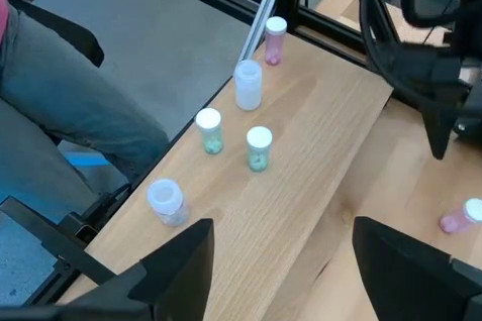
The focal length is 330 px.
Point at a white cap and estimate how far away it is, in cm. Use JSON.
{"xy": [165, 196], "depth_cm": 30.9}
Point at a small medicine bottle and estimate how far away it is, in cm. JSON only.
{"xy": [208, 117], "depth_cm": 34.7}
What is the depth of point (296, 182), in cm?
38.7
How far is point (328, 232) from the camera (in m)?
0.409
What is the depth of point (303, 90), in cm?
44.5
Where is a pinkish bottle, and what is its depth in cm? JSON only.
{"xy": [473, 214], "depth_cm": 35.9}
